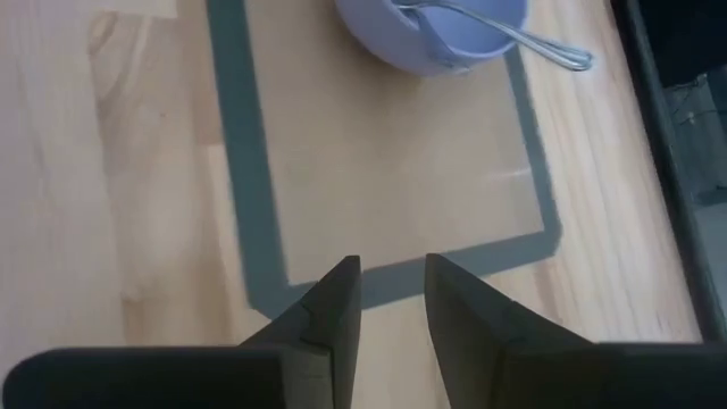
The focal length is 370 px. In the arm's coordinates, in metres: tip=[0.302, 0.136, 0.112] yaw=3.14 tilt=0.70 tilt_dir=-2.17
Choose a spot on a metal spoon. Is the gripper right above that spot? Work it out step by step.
Metal spoon: at (574, 58)
Where the gripper would land: (287, 276)
Gap right in the picture ~ 0.150 m
Gap up in the picture ~ 0.132 m
Picture right, in the arm's axes = (cos(yaw), sin(yaw)) = (cos(3.14), sin(3.14)) = (-1.000, 0.002)
Picture up, in the arm's axes = (-sin(yaw), cos(yaw)) = (-0.002, -1.000)
Move = gap right * picture right + gap up * picture up = 0.150 * (-1.000, 0.002) + 0.132 * (-0.002, -1.000) = (-0.150, -0.132) m
Target = tip + move = (0.302, 0.136) + (-0.150, -0.132) = (0.152, 0.004) m
Distance to move = sqrt((-0.150)**2 + (-0.132)**2) = 0.200 m
Lined up (within 0.02 m)? 0.200 >= 0.02, so no
